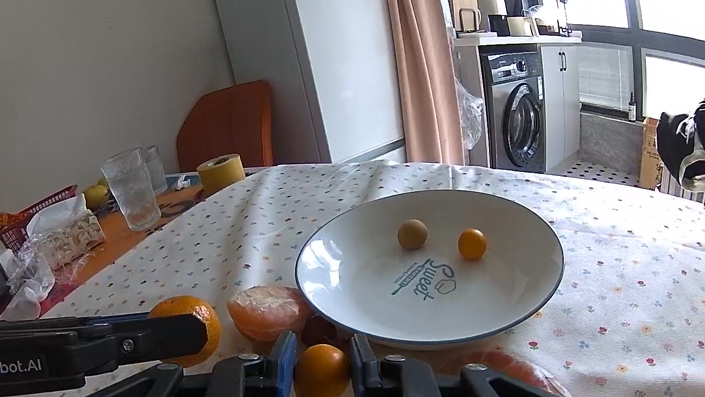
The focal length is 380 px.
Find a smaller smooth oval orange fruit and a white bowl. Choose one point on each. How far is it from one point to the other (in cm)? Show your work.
Smaller smooth oval orange fruit: pixel (471, 244), depth ≈ 29.5 cm
White bowl: pixel (424, 299), depth ≈ 27.8 cm
Offset in the image plane ≈ 6.2 cm
Depth offset = 29.5 − 27.8 = 1.7 cm
Distance = √(offset in the image plane² + depth offset²) = √(6.2² + 1.7²) = 6.4 cm
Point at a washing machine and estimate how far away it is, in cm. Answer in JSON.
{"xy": [513, 76], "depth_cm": 151.4}
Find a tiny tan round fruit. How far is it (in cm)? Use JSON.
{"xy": [413, 233], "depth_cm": 33.1}
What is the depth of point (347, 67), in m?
1.049
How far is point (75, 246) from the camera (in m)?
0.522
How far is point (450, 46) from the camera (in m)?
1.137
